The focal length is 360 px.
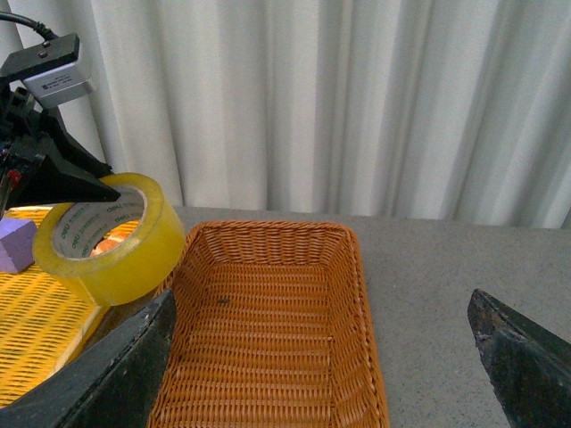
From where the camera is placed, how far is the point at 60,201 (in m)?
0.284

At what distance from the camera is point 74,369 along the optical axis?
2.59 inches

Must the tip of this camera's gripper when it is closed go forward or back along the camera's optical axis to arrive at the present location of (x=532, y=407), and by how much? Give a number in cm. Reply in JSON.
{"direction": "back", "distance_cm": 2.3}

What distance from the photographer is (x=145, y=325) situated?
0.266 feet

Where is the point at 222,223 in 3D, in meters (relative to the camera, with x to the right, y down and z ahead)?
(-0.095, 0.007, 0.533)

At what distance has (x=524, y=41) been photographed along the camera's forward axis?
0.553 metres

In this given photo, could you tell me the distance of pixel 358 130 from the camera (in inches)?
25.28

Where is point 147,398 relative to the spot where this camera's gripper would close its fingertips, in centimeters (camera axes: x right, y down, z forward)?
(-4.2, 2.2, -1.4)

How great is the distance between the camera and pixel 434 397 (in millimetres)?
365

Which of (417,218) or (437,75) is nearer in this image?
(437,75)

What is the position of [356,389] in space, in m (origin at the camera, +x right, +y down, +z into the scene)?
(0.065, 0.158, 0.326)

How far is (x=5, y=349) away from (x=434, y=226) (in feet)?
2.208

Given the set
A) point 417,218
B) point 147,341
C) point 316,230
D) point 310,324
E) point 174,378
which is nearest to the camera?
point 147,341

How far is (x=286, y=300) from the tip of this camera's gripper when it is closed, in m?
0.378

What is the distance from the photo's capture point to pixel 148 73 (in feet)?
1.919

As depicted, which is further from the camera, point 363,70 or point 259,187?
point 259,187

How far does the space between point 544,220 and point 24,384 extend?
2.722 ft

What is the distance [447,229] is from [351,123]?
0.876 ft

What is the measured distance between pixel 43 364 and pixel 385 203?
601mm

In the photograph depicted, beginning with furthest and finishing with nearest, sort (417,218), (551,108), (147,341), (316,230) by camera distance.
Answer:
(417,218) > (551,108) > (316,230) > (147,341)

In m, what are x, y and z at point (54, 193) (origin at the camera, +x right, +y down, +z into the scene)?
(-0.181, -0.020, 0.276)

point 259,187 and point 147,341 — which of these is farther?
point 259,187

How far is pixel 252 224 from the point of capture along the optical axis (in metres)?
0.528

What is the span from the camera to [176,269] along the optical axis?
436 millimetres

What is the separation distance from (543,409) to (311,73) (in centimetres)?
57.2

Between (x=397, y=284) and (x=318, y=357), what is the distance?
18.8 cm

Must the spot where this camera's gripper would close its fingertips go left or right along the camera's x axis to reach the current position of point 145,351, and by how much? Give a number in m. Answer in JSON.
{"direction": "left", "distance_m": 0.040}
